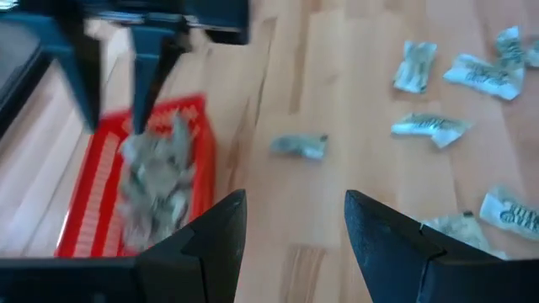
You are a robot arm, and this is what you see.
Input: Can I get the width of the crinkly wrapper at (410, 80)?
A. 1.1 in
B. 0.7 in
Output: A.
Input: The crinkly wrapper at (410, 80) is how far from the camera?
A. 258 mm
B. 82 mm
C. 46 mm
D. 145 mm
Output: A.
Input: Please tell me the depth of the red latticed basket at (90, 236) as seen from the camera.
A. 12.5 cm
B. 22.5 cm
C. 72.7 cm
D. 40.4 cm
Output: B.
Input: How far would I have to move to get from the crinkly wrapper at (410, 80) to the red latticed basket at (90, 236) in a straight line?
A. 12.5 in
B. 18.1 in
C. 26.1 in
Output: A.
